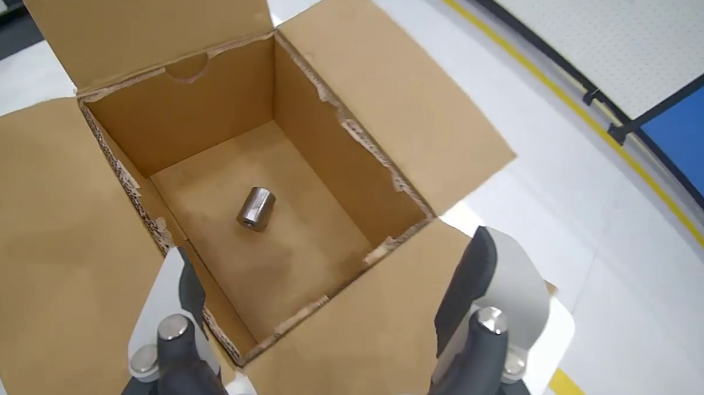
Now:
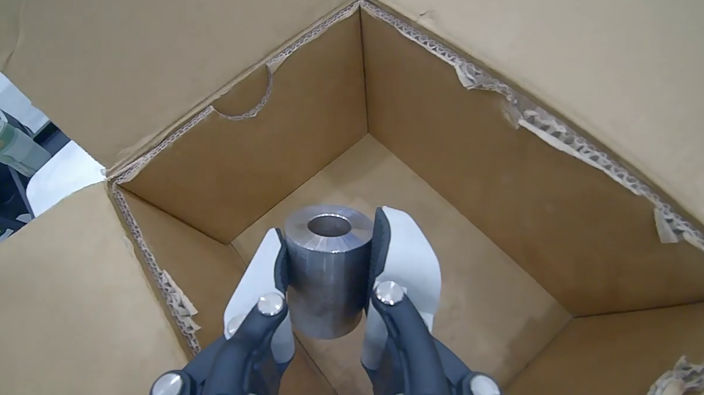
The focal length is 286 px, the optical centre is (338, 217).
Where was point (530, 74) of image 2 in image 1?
[353, 101]
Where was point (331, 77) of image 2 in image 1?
[249, 73]
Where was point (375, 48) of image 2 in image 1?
[281, 63]
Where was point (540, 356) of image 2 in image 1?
[350, 270]
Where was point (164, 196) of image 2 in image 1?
[110, 121]
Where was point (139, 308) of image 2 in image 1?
[101, 174]
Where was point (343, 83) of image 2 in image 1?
[257, 79]
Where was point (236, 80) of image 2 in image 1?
[184, 58]
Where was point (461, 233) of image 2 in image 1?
[320, 195]
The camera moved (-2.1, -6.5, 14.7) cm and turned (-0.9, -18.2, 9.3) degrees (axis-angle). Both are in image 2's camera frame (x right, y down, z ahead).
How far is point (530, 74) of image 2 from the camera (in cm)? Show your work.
Match in image 1: (353, 101)
Lens distortion: too large to triangulate
Estimated depth ≈ 16.4 cm
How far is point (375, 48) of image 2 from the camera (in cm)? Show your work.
Match in image 1: (281, 63)
Lens distortion: too large to triangulate
Estimated depth ≈ 23.1 cm
